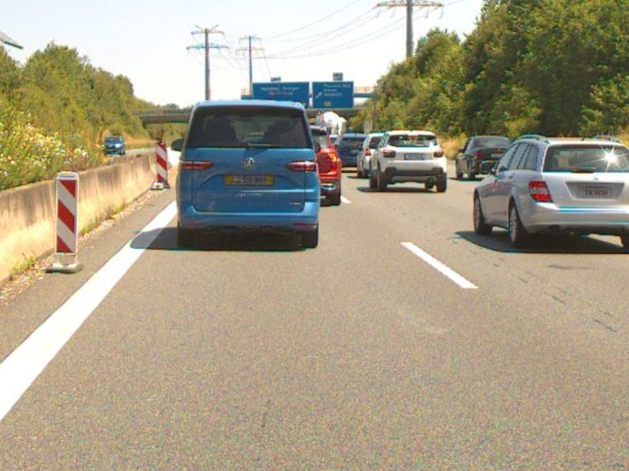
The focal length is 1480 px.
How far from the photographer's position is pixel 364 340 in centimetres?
1105

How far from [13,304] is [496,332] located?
427 cm

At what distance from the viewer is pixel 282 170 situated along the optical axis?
1885cm

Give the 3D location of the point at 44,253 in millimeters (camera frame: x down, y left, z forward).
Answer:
(200, 3120, 17091)

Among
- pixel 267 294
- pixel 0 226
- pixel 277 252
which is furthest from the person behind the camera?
pixel 277 252

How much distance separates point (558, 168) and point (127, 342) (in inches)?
379

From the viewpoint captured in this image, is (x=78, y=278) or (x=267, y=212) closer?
(x=78, y=278)

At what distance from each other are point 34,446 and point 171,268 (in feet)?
30.4

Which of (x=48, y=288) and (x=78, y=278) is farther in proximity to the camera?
(x=78, y=278)

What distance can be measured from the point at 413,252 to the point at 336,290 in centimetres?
439

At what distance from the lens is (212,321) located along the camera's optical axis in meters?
11.9

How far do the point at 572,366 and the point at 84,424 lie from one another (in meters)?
3.50

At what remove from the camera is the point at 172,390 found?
28.8 ft

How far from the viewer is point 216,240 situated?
2058cm

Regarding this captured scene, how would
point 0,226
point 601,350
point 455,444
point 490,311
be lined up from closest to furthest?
1. point 455,444
2. point 601,350
3. point 490,311
4. point 0,226

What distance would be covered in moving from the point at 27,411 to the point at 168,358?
6.53 ft

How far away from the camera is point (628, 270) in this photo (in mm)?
16668

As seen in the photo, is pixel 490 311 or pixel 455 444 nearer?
pixel 455 444

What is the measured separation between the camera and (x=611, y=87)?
66388 millimetres

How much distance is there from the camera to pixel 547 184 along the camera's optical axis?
752 inches

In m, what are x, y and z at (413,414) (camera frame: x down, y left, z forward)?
(0.92, -0.53, 8.07)

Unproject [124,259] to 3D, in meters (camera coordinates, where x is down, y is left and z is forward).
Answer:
(0.26, 2.23, 17.39)

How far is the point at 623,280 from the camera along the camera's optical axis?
612 inches
